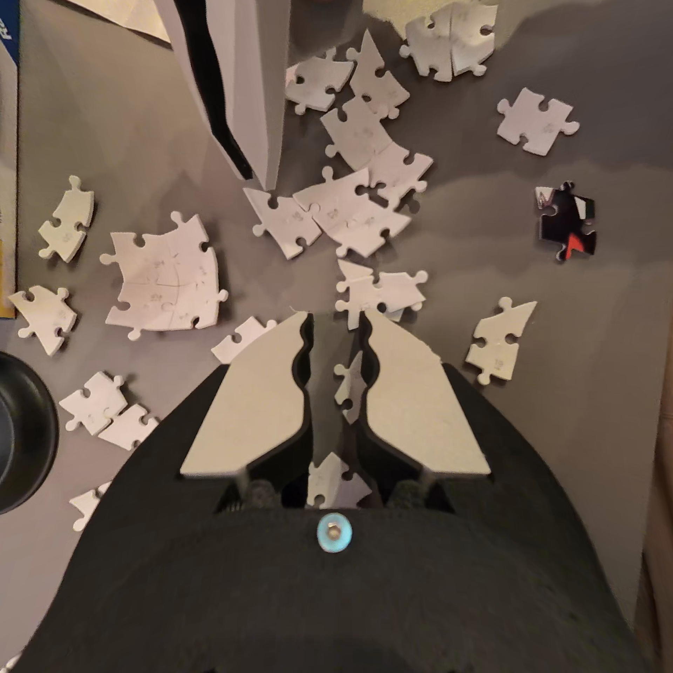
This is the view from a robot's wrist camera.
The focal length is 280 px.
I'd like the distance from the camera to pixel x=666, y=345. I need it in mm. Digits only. 139
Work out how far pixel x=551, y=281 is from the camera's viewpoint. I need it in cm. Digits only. 14.3
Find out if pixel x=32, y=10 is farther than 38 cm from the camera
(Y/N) N.
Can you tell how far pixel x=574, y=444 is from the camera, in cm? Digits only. 14.0
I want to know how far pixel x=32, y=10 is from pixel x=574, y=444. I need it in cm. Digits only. 38.1
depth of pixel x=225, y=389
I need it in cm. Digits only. 8.3
